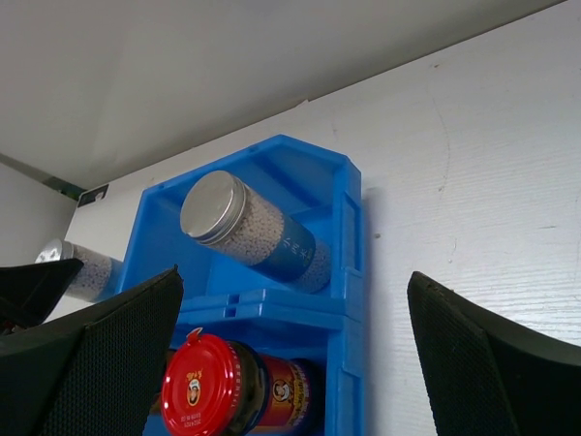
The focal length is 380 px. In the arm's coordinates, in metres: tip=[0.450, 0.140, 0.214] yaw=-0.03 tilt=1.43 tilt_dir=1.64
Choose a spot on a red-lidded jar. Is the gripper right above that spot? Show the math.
Red-lidded jar: at (225, 391)
Where the gripper would land: (442, 365)
Gap right in the picture ≈ -0.093 m
Gap up in the picture ≈ -0.028 m
Picture right, in the arm's axes = (cos(yaw), sin(yaw)) = (cos(-0.03), sin(-0.03)) = (1.000, -0.030)
Picture up, in the arm's axes = (-sin(yaw), cos(yaw)) = (0.030, 1.000)
Move = gap right · picture right + gap up · picture up = -0.093 · (1.000, -0.030) + (-0.028) · (0.030, 1.000) = (-0.094, -0.025) m
Goal = tip + move = (0.450, 0.140) + (-0.094, -0.025) = (0.356, 0.115) m
Length of the move = √((-0.094)² + (-0.025)²) = 0.097 m
Lined up (within 0.02 m)? 0.097 ≥ 0.02, so no
